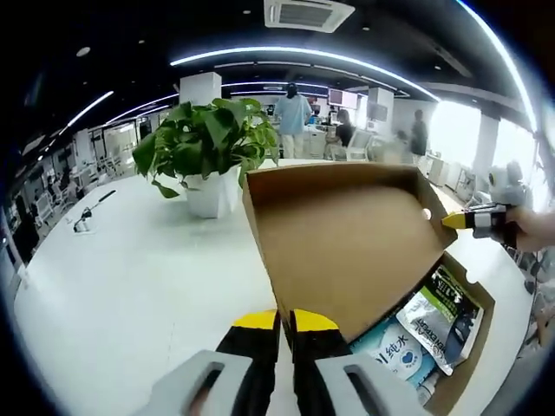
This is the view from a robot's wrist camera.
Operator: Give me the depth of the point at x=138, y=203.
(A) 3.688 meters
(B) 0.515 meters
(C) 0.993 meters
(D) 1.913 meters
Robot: B
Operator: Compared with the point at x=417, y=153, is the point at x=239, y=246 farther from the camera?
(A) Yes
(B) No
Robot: B
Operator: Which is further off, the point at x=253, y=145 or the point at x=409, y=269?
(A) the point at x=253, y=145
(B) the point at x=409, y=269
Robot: A
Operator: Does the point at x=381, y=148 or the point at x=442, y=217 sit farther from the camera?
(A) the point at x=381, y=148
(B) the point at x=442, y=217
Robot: A
